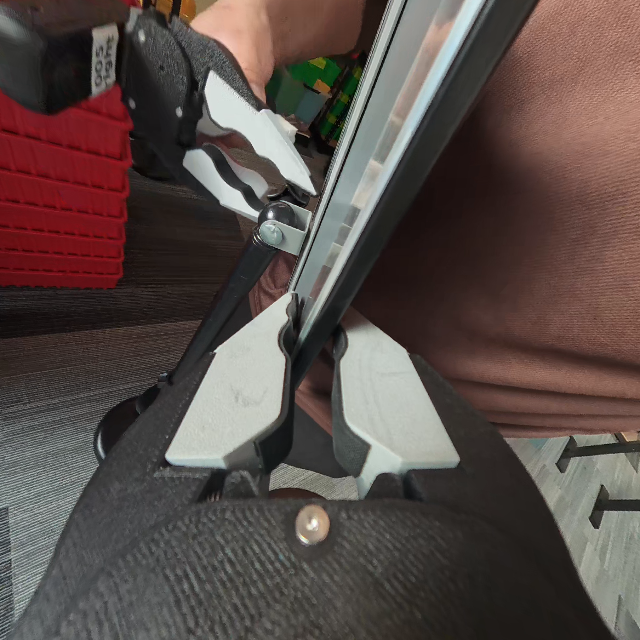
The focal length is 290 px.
**which is deeper the surface at (183, 332) or the surface at (270, 408)
A. the surface at (183, 332) B. the surface at (270, 408)**
A

**The surface at (488, 232) and the surface at (283, 326): distance?
A. 0.099 m B. 0.142 m**
B

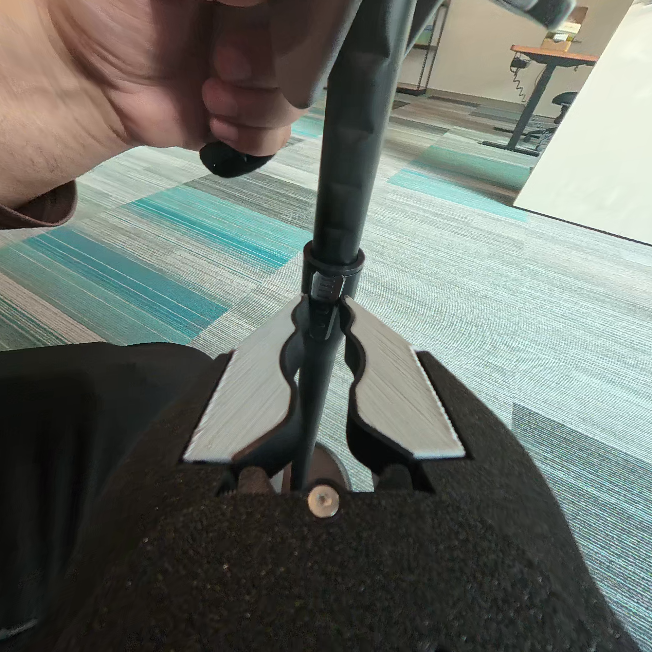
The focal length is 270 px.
**which is deeper the surface at (506, 110) or the surface at (212, 307)
A. the surface at (212, 307) B. the surface at (506, 110)**
B

**The surface at (632, 277) and the surface at (458, 27): distance?
A. 12.246 m B. 5.946 m**
B

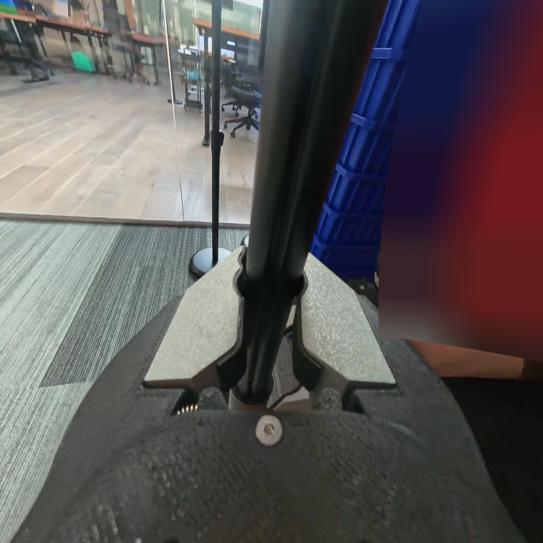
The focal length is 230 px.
**which is deeper the surface at (147, 413) or the surface at (16, 163)
A. the surface at (147, 413) B. the surface at (16, 163)**
B

**The surface at (78, 66) and the surface at (96, 101): distance?
A. 1.333 m B. 2.380 m**
B

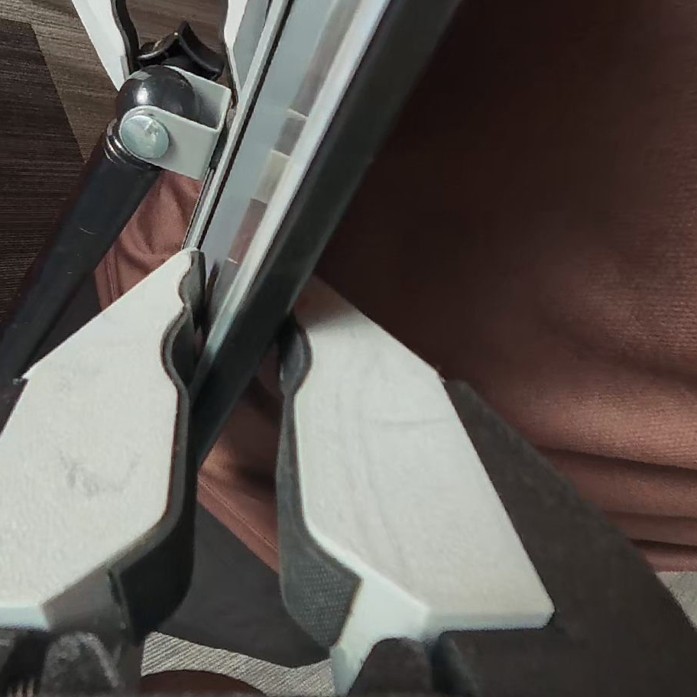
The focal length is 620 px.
**which is deeper the surface at (286, 419) or the surface at (413, 614)
A. the surface at (413, 614) B. the surface at (286, 419)**
B

**The surface at (531, 347) and the surface at (668, 596): distance?
A. 0.174 m B. 0.331 m**
A

